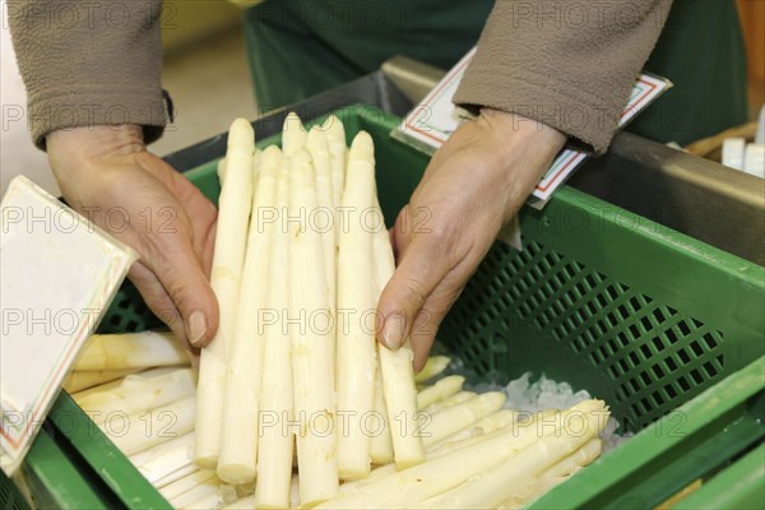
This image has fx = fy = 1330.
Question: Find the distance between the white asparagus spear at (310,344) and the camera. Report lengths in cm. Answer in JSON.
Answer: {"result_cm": 80}

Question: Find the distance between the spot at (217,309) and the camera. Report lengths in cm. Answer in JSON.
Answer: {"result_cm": 83}

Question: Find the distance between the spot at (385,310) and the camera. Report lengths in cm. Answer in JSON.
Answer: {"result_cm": 81}

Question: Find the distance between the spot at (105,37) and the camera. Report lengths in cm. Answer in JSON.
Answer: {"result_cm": 94}

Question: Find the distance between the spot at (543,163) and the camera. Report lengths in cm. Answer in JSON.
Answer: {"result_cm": 87}

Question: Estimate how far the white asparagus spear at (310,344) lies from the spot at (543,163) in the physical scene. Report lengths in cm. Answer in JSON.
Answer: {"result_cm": 20}

